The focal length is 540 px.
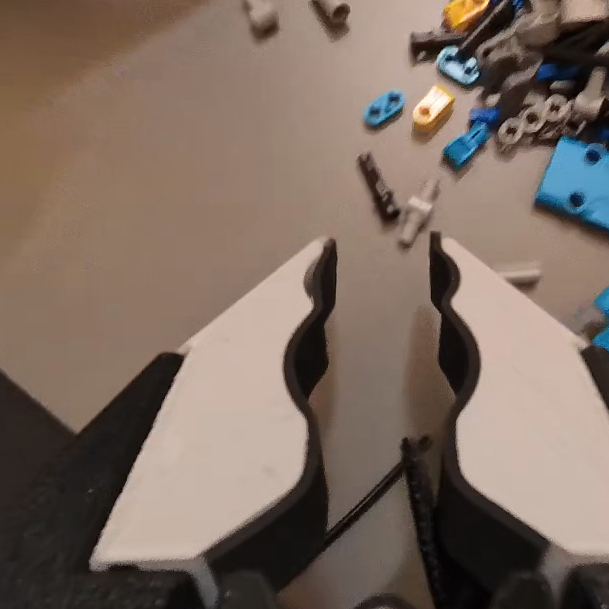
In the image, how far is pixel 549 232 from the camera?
0.555 ft

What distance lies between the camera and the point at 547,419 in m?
0.076

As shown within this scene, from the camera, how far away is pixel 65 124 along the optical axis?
205 mm

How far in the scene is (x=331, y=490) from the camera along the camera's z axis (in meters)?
0.176

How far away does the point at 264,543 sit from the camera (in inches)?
2.73

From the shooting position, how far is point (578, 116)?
163 mm

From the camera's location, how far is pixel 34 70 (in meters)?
0.210

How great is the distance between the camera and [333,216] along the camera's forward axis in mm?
184
